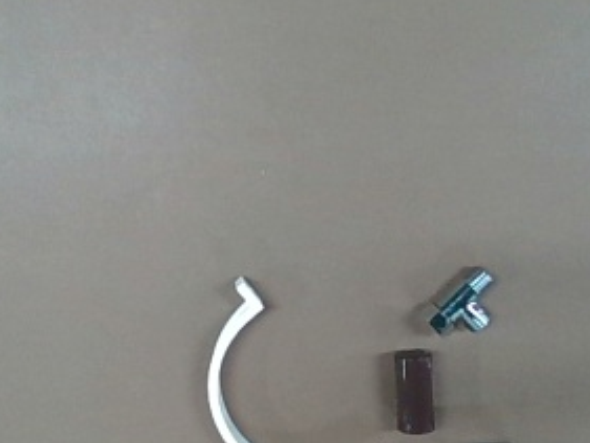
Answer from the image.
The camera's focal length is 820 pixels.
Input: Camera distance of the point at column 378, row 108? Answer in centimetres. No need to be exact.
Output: Around 63 centimetres.
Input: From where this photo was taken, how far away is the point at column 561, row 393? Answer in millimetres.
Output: Around 642 millimetres.
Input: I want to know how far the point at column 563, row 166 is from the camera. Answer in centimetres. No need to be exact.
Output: Around 63 centimetres.
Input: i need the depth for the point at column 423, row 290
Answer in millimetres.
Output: Around 635 millimetres.
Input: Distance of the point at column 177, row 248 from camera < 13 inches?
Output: No.
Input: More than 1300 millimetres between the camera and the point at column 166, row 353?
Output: No.
